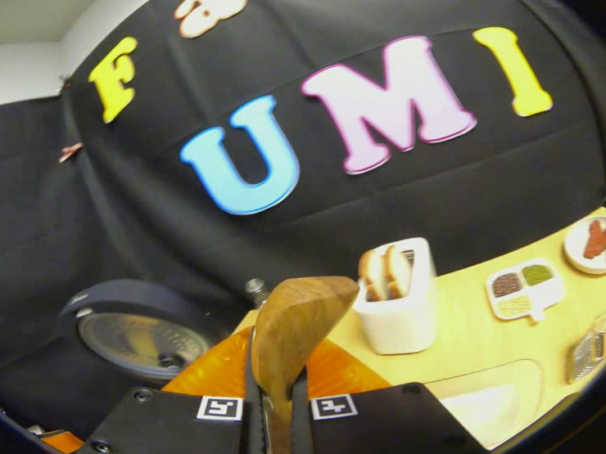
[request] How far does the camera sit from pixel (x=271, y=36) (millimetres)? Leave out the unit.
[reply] 512
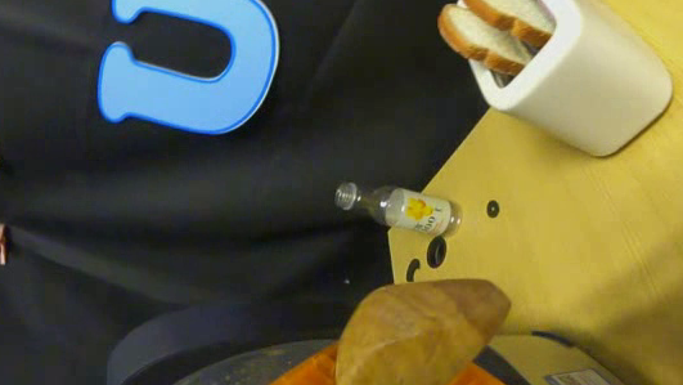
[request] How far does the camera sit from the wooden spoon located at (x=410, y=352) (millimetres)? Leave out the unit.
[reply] 86
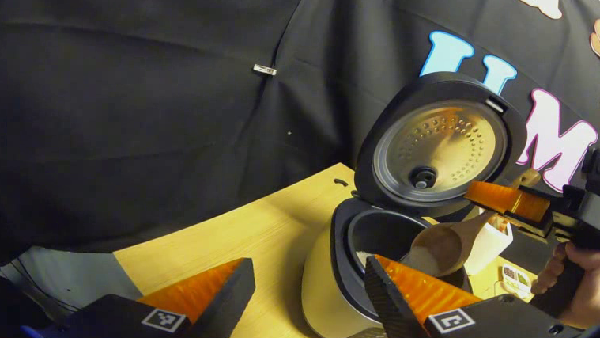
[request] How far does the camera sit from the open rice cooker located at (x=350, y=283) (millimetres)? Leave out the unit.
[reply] 245
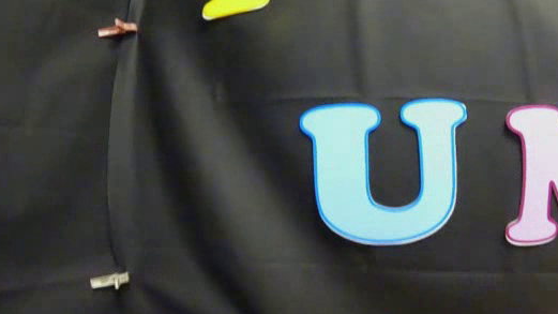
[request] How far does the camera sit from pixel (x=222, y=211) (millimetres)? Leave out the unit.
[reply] 745
